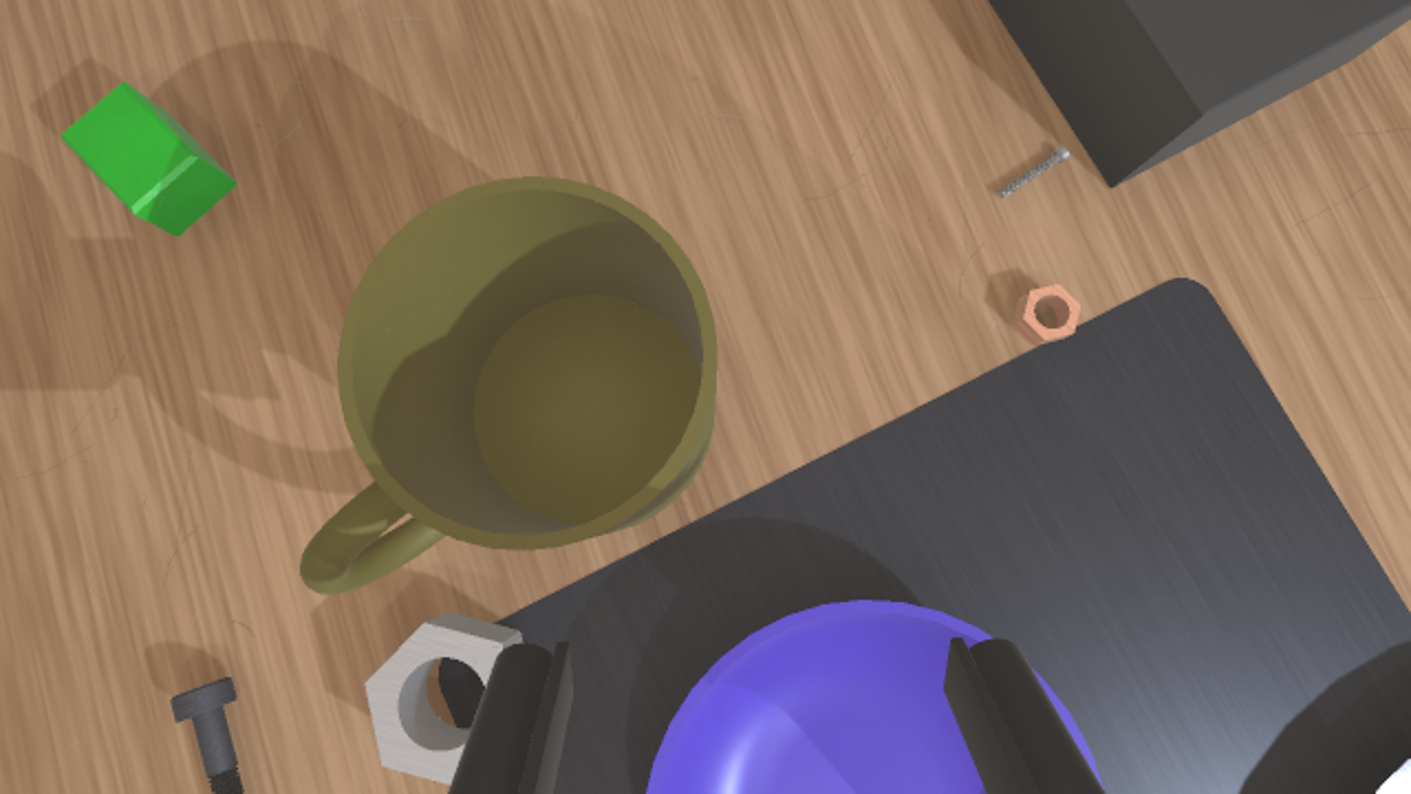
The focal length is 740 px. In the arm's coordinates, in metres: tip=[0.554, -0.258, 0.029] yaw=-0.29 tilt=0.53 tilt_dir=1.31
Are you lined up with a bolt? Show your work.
Bolt: at (212, 731)
Where the gripper would land: (741, 606)
Offset right in the image ≈ -0.151 m
Offset up in the image ≈ -0.033 m
Image right, in the arm's axes = (cos(yaw), sin(yaw)) = (cos(-0.29), sin(-0.29)) = (0.958, -0.286)
Image up, in the arm's axes = (-sin(yaw), cos(yaw)) = (0.286, 0.958)
Move = offset right × image right + offset up × image up = -0.151 × (0.958, -0.286) + (-0.033) × (0.286, 0.958) = (-0.154, 0.012) m
Goal = tip + move = (0.554, -0.258) + (-0.154, 0.012) = (0.400, -0.246) m
Length of the move = √((-0.154)² + 0.012²) = 0.154 m
Lined up (within 0.02 m)? 0.154 ≥ 0.02, so no
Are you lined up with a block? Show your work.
Block: at (148, 159)
Where the gripper would land: (741, 606)
Offset right in the image ≈ -0.178 m
Offset up in the image ≈ 0.135 m
Image right, in the arm's axes = (cos(yaw), sin(yaw)) = (cos(-0.29), sin(-0.29)) = (0.958, -0.286)
Image up, in the arm's axes = (-sin(yaw), cos(yaw)) = (0.286, 0.958)
Move = offset right × image right + offset up × image up = -0.178 × (0.958, -0.286) + 0.135 × (0.286, 0.958) = (-0.132, 0.180) m
Goal = tip + move = (0.554, -0.258) + (-0.132, 0.180) = (0.422, -0.078) m
Length of the move = √((-0.132)² + 0.180²) = 0.223 m
Lined up (within 0.02 m)? 0.223 ≥ 0.02, so no
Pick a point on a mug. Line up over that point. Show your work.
Mug: at (519, 378)
Where the gripper would land: (741, 606)
Offset right in the image ≈ -0.069 m
Offset up in the image ≈ 0.069 m
Image right, in the arm's axes = (cos(yaw), sin(yaw)) = (cos(-0.29), sin(-0.29)) = (0.958, -0.286)
Image up, in the arm's axes = (-sin(yaw), cos(yaw)) = (0.286, 0.958)
Move = offset right × image right + offset up × image up = -0.069 × (0.958, -0.286) + 0.069 × (0.286, 0.958) = (-0.046, 0.086) m
Goal = tip + move = (0.554, -0.258) + (-0.046, 0.086) = (0.508, -0.172) m
Length of the move = √((-0.046)² + 0.086²) = 0.098 m
Already lined up (within 0.02 m)? 0.098 ≥ 0.02, so no
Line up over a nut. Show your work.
Nut: at (408, 702)
Where the gripper would land: (741, 606)
Offset right in the image ≈ -0.094 m
Offset up in the image ≈ -0.024 m
Image right, in the arm's axes = (cos(yaw), sin(yaw)) = (cos(-0.29), sin(-0.29)) = (0.958, -0.286)
Image up, in the arm's axes = (-sin(yaw), cos(yaw)) = (0.286, 0.958)
Move = offset right × image right + offset up × image up = -0.094 × (0.958, -0.286) + (-0.024) × (0.286, 0.958) = (-0.097, 0.004) m
Goal = tip + move = (0.554, -0.258) + (-0.097, 0.004) = (0.457, -0.254) m
Length of the move = √((-0.097)² + 0.004²) = 0.097 m
Already lined up (within 0.02 m)? 0.097 ≥ 0.02, so no
